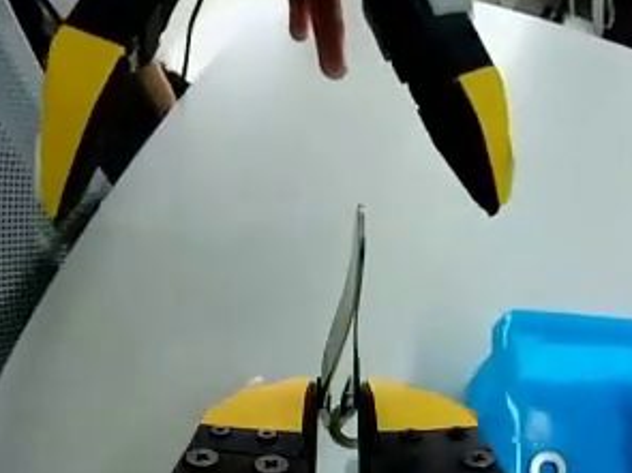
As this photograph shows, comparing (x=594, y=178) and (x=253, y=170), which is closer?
(x=253, y=170)

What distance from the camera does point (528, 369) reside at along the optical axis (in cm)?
19.2

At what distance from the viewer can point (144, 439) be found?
174 millimetres

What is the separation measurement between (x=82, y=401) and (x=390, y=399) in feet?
0.502

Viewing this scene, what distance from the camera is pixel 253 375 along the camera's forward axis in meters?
0.201

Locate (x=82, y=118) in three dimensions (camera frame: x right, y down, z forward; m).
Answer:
(-0.060, -0.028, 0.102)

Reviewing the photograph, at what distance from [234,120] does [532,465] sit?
29.4cm

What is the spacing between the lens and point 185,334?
8.32 inches

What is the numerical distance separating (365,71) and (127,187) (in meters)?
0.240

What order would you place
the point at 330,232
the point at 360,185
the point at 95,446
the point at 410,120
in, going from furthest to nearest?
the point at 410,120, the point at 360,185, the point at 330,232, the point at 95,446

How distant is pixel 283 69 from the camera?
38.7 cm

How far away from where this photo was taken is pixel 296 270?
9.59 inches

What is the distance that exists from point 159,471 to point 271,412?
0.109 m

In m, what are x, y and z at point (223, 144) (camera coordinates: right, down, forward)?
(-0.065, -0.064, 0.309)

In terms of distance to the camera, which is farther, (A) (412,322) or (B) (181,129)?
(B) (181,129)

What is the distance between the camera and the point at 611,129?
378mm

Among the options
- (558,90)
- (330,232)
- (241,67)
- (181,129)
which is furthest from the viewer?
(558,90)

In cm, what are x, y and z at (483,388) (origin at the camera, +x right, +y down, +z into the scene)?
(7.1, 6.8, 18.0)

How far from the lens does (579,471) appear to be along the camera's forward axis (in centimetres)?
16.8

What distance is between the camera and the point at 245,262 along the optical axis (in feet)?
0.801

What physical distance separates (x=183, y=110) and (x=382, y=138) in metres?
0.156

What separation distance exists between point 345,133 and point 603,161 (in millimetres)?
232

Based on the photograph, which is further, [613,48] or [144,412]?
[613,48]
